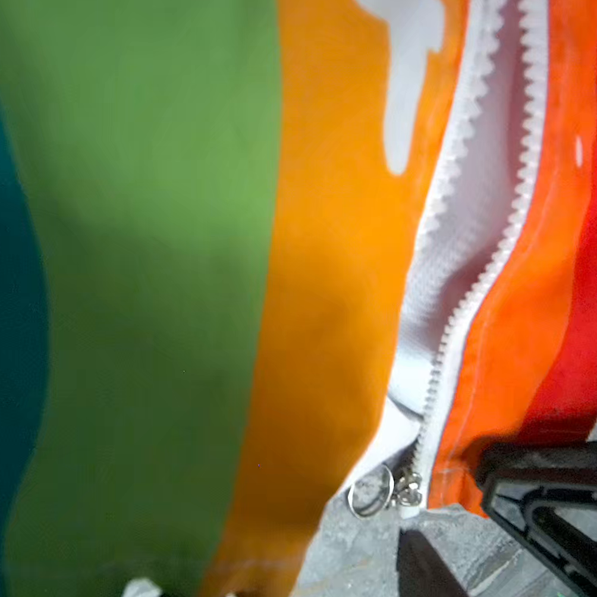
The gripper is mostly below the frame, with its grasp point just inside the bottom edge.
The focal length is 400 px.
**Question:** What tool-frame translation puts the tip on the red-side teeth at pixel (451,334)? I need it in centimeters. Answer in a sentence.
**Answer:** In gripper coordinates, the offset from the fingertips to the red-side teeth at pixel (451,334) is 4.3 centimeters to the right, 3.0 centimeters up and 4.7 centimeters forward.

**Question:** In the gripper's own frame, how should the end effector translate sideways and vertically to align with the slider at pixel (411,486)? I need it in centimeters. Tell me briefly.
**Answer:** Go 3.9 centimeters to the right and 3.5 centimeters down.

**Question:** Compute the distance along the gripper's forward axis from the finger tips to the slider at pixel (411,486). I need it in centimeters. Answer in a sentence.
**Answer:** Along the tool axis, the slider at pixel (411,486) sits beyond the tool tip by 5.2 centimeters.

